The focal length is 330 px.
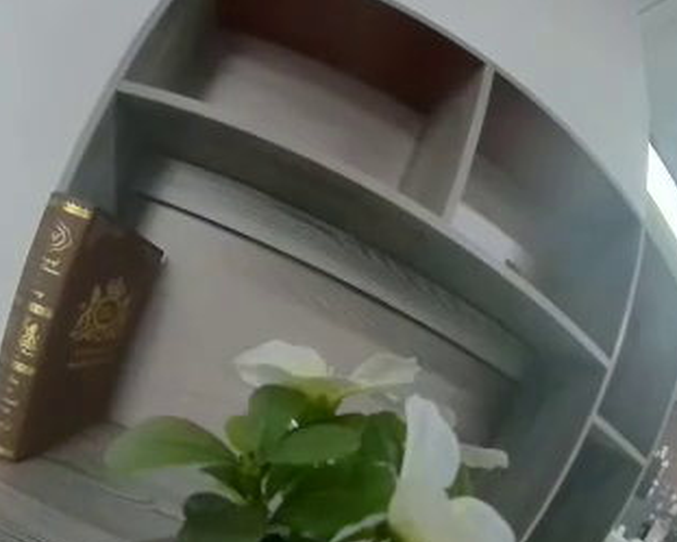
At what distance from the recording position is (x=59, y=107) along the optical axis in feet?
1.102

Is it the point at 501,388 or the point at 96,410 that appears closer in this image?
the point at 96,410

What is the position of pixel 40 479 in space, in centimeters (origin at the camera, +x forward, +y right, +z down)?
(14.9, -22.8, 15.3)

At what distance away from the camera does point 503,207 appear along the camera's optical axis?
52.0 cm

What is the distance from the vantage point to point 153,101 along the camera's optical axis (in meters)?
0.249

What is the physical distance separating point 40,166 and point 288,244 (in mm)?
333

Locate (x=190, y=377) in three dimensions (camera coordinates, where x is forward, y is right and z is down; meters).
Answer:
(0.347, -0.172, 0.122)

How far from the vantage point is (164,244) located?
35.4 cm

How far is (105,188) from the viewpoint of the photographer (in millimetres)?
278

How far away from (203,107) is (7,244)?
309 mm

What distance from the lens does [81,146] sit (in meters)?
0.221

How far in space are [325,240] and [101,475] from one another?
1.144 feet

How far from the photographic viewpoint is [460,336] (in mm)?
453

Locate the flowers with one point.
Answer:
[342, 458]

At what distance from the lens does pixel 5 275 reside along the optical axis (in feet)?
0.937

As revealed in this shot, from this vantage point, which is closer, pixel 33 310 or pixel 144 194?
pixel 33 310

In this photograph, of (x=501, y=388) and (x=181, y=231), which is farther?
(x=501, y=388)

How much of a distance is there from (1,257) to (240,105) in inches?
14.26
